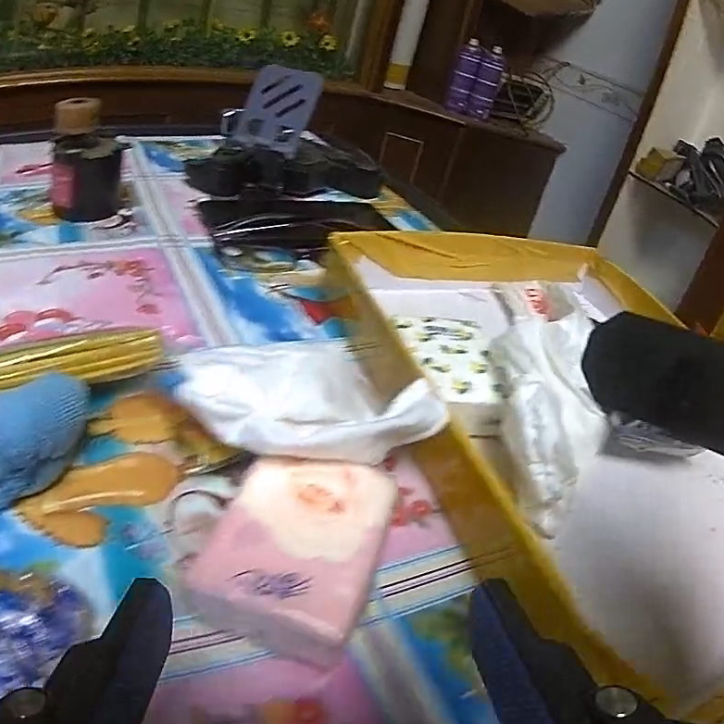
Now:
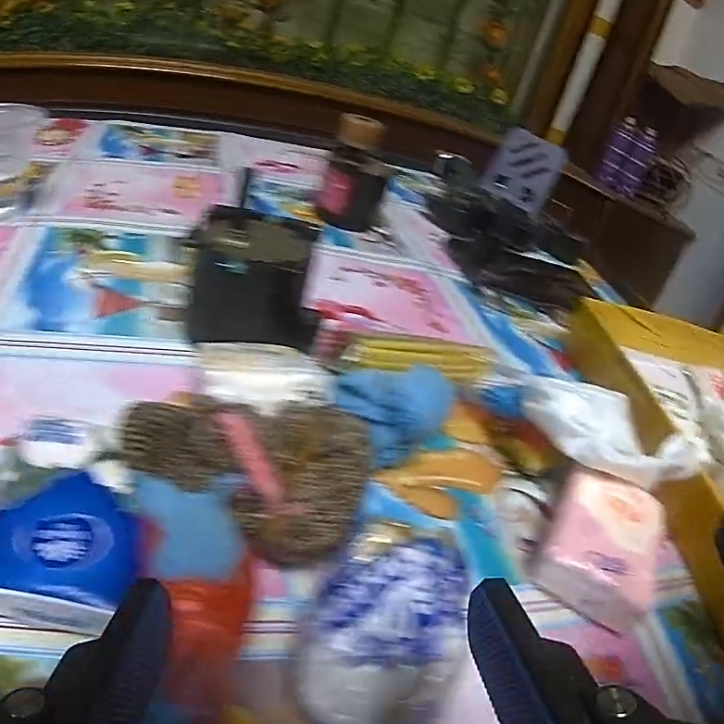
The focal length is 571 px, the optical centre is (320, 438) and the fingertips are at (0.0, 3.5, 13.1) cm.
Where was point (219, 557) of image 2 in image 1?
out of view
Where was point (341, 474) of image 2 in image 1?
out of view
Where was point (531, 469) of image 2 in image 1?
[211, 463]
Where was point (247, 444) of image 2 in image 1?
out of view
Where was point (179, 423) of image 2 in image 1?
out of view
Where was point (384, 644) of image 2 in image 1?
out of view
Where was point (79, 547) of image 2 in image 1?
out of view
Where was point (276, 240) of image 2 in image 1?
out of view
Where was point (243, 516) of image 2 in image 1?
out of view
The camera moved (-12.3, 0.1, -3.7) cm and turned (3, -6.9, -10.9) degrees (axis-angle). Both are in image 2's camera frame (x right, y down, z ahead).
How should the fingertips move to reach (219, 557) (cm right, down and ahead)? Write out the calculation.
Same point in image 1: out of view, so can't triangulate
Depth: about 14.7 cm
Right of the camera: about -2.7 cm
Down from the camera: about 3.2 cm
Offset = (right, down, depth) - fingertips = (-2.7, 3.2, 14.7) - (0.0, 3.5, 13.1) = (-2.7, -0.3, 1.6) cm
Would the fingertips close on that exact spot? no
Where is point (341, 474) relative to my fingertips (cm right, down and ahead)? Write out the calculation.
Same point in image 1: out of view, so can't triangulate
Depth: about 18.9 cm
Right of the camera = (x - centre x) * depth / focal length = (341 - 320) * 18.9 / 571 = 0.7 cm
Down from the camera = (y - centre y) * depth / focal length = (474 - 438) * 18.9 / 571 = 1.2 cm
Offset = (right, down, depth) - fingertips = (0.7, 1.2, 18.9) - (0.0, 3.5, 13.1) = (0.7, -2.3, 5.8) cm
Would the fingertips close on that exact spot? no
